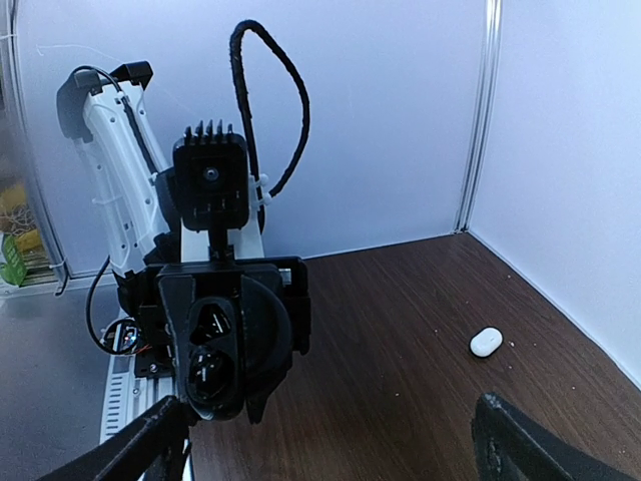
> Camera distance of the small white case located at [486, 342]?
49.2 cm.
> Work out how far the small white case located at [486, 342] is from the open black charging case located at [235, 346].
50.0 cm.
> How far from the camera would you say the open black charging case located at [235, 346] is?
10.8 cm.
